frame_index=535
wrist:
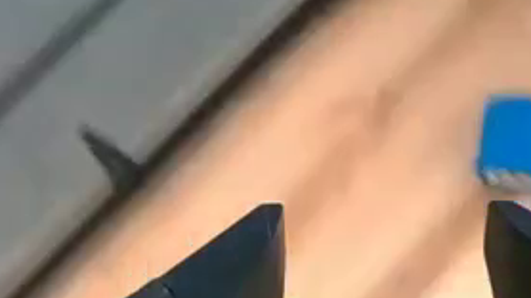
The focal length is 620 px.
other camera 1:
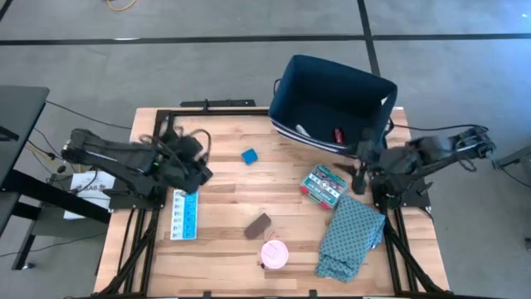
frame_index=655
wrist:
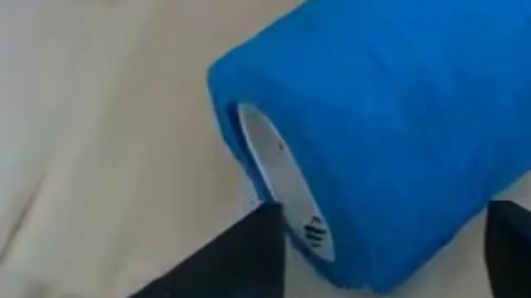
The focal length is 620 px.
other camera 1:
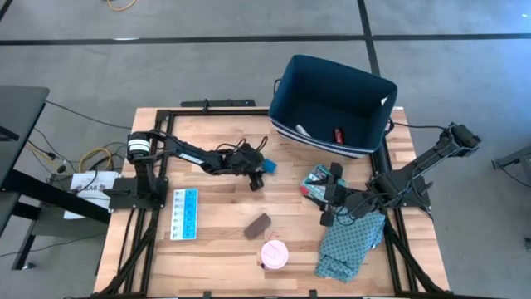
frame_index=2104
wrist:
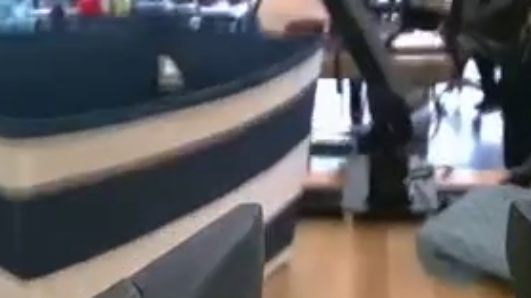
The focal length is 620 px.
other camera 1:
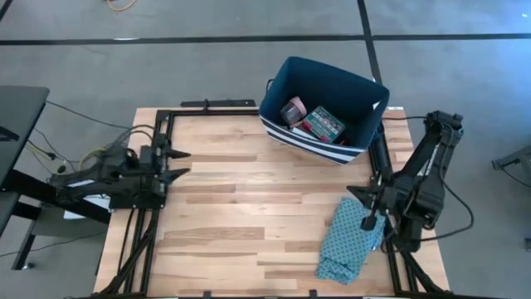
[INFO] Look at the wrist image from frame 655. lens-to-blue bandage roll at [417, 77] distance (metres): 0.09
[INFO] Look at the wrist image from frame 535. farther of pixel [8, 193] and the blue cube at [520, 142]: pixel [8, 193]
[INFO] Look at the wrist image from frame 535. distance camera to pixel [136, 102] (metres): 1.80
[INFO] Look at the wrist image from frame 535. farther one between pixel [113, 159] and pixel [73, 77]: pixel [73, 77]
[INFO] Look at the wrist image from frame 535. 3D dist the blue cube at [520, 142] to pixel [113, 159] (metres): 0.32
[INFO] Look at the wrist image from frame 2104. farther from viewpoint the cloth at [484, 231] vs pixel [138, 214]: cloth at [484, 231]
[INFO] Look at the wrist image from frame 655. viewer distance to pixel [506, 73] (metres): 0.09
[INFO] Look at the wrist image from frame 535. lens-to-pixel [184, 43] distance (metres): 1.83
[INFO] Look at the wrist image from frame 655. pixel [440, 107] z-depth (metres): 0.09
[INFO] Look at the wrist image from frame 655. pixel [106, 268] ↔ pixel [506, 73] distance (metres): 0.09
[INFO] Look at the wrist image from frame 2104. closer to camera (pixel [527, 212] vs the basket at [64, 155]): pixel [527, 212]
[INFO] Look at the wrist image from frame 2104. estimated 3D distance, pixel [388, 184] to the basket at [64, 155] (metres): 0.54
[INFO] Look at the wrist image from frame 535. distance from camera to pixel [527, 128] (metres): 0.38
